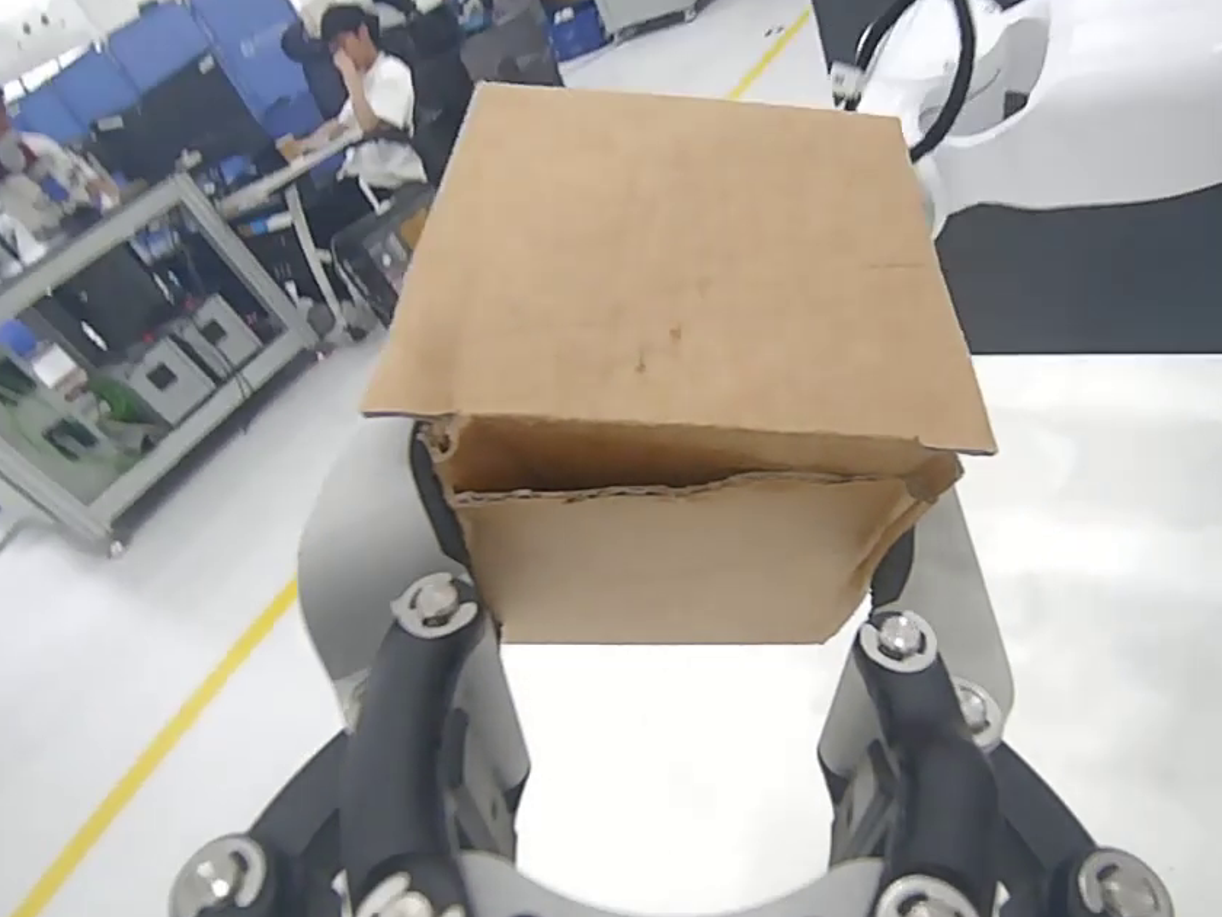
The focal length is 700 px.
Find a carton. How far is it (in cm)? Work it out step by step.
Position in the image: (675, 344)
Edges: (383, 354), (980, 394)
Apparent size = sqrt((980 - 383)^2 + (394 - 354)^2) = 598 px
Real size ≈ 8.3 cm
Depth = focal length * real size / apparent size = 700 * 8.3 / 598 = 9.7 cm
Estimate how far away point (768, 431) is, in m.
0.091
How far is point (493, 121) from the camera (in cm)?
12.4
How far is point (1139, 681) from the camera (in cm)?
40.9
